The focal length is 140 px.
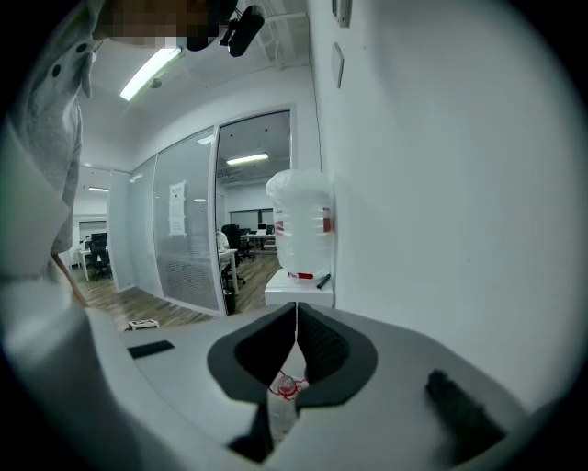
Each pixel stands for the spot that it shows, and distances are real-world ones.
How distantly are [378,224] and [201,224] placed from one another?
1.729 metres

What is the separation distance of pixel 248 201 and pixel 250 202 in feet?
0.239

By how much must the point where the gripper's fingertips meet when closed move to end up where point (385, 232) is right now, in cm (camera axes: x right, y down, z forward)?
(10.4, -5.6, 3.3)

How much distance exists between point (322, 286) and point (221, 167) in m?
4.511

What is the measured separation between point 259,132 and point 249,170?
1331 mm

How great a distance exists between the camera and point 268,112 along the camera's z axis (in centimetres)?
121.9

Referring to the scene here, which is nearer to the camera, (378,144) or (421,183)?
(421,183)

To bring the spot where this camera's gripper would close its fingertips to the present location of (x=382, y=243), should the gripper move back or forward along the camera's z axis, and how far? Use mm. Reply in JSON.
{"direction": "forward", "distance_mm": 40}

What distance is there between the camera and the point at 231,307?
1.617 metres

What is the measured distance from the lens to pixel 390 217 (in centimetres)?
12.7

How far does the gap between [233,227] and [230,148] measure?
6.882 ft

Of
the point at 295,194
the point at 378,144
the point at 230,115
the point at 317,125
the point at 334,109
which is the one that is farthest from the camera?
the point at 230,115

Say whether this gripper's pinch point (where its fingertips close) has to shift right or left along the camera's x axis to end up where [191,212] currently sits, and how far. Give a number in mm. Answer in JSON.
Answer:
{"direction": "left", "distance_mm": 1256}

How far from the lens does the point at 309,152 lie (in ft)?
3.621

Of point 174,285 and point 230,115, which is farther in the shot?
point 174,285

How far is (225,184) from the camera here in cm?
422.9

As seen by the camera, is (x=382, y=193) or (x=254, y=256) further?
(x=254, y=256)

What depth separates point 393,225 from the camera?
12.2 cm

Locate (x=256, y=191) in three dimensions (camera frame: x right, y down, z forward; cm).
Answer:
(-126.5, -134.5, 411.6)

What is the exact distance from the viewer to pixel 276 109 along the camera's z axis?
3.915 feet

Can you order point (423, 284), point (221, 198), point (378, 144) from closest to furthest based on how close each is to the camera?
point (423, 284) < point (378, 144) < point (221, 198)

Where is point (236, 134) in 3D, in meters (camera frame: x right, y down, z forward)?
(-1.447, -2.379, 2.730)

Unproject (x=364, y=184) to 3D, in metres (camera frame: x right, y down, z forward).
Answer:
(0.103, -0.079, 0.198)

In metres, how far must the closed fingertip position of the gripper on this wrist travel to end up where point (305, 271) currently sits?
0.444

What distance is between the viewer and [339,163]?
37.6 centimetres

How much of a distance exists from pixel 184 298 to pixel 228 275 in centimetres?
87.1

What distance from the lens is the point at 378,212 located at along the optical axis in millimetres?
154
